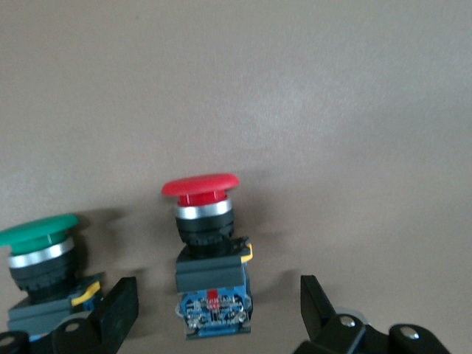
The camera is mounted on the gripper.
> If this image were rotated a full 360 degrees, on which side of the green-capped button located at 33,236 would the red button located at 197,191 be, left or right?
right
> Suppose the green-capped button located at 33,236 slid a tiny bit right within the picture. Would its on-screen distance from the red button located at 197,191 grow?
no
